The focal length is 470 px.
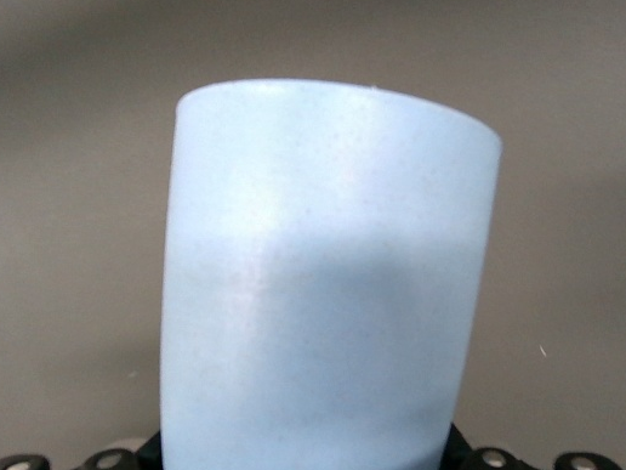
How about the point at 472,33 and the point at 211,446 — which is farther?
the point at 472,33

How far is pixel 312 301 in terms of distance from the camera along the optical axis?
0.266 feet

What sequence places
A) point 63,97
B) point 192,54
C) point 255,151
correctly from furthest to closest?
point 63,97
point 192,54
point 255,151

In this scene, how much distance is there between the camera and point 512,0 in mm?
346

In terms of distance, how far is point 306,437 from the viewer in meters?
0.085

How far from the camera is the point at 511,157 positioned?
0.364m

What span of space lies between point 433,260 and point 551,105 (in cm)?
32.5

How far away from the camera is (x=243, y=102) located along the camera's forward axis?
0.268 ft

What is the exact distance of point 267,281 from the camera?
0.267ft

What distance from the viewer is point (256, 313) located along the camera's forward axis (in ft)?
0.271

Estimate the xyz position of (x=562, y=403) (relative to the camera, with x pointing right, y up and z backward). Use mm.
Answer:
(211, -143, -381)

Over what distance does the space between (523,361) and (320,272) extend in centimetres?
36.7

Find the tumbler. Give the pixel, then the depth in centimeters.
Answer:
[328, 304], 8.1 centimeters

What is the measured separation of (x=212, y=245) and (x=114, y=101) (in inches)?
17.12

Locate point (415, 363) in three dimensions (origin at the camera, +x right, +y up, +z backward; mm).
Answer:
(20, -25, -89)

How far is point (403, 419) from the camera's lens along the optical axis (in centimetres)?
9.0

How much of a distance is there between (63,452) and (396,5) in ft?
1.973

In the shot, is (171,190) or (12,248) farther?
(12,248)
